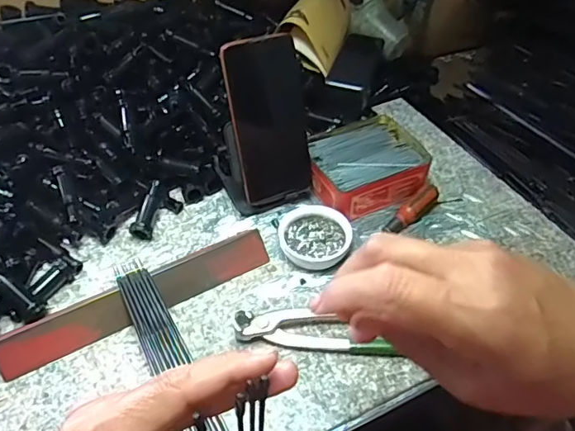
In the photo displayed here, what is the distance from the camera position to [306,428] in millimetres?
408

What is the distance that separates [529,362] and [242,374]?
4.38 inches

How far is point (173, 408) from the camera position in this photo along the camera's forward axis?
19.2cm

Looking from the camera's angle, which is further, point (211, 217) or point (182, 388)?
point (211, 217)

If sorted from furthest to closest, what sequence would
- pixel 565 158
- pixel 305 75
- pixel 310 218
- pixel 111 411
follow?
pixel 305 75
pixel 565 158
pixel 310 218
pixel 111 411

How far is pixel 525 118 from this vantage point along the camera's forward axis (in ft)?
2.161

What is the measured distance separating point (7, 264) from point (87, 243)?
90 millimetres

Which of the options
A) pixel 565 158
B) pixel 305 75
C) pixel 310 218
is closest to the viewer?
pixel 310 218

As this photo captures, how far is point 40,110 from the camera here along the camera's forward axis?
1.867ft

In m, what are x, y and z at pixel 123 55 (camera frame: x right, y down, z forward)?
(-0.203, -0.198, 0.622)

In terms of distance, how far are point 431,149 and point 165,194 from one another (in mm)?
339

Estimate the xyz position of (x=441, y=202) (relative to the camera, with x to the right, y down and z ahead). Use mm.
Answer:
(175, -15, 588)

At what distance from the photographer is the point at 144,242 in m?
0.544

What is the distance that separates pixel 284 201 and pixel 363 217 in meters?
0.089

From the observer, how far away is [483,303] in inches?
7.82

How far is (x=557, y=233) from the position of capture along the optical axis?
55.6 centimetres

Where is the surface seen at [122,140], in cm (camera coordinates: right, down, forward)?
(-18.5, -8.4, 56.2)

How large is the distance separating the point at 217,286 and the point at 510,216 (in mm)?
332

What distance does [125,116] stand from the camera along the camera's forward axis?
1.870 feet

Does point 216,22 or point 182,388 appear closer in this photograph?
point 182,388

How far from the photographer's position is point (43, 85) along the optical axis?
0.589 metres

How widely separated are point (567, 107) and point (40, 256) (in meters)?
0.633
